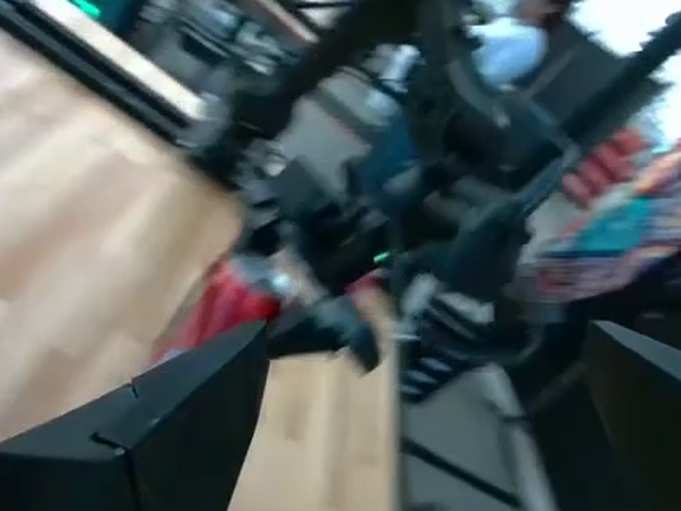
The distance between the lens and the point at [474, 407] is 8 ft.
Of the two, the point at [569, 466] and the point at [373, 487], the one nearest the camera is the point at [373, 487].
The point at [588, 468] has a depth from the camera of 7 ft.
